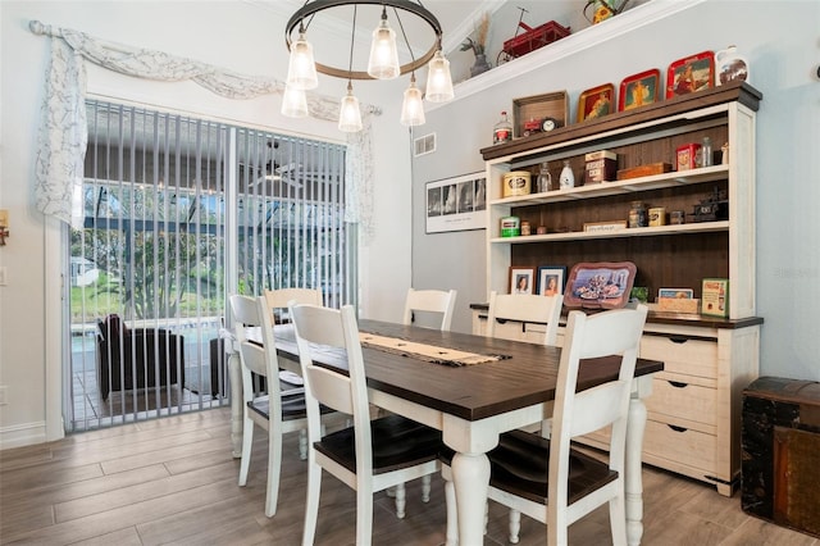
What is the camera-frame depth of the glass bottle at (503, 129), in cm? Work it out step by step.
Edges: (502, 111), (502, 143)
True size across the view ≈ 24.7 cm
Size in pixels = 143 - 111 = 32 px
Focal length ≈ 480 px
Depth = focal length · true size / size in pixels = 480 · 24.7 / 32 = 370.5 cm
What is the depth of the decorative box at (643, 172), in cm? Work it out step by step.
Edges: (616, 175), (671, 166)
True size across the view ≈ 32.6 cm
Size in pixels = √((671 - 616)² + (175 - 166)²) = 56 px
Depth = focal length · true size / size in pixels = 480 · 32.6 / 56 = 279.4 cm
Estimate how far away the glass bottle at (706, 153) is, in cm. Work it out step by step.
Edges: (706, 136), (707, 167)
True size across the view ≈ 16.3 cm
Size in pixels = √((707 - 706)² + (167 - 136)²) = 31 px
Depth = focal length · true size / size in pixels = 480 · 16.3 / 31 = 252.4 cm
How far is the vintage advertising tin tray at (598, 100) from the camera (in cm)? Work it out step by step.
Edges: (613, 84), (578, 122)
True size across the view ≈ 34.8 cm
Size in pixels = √((613 - 578)² + (122 - 84)²) = 52 px
Depth = focal length · true size / size in pixels = 480 · 34.8 / 52 = 321.2 cm
